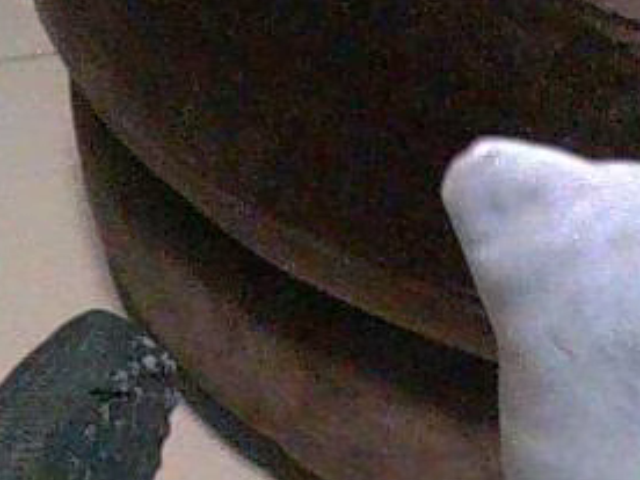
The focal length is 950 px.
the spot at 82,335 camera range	9.4 cm
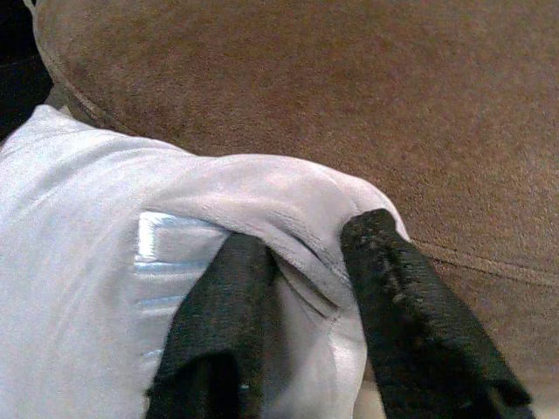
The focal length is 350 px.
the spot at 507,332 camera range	18.3 cm
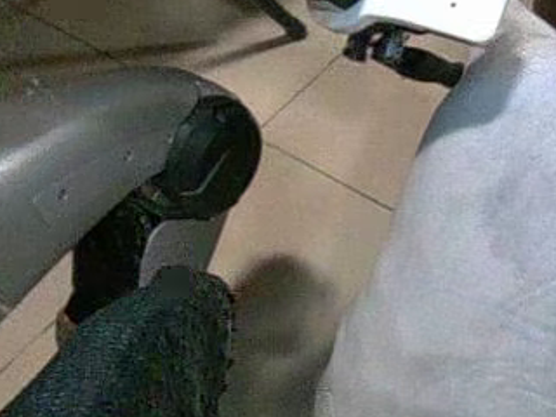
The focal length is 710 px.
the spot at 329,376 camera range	51.7 cm
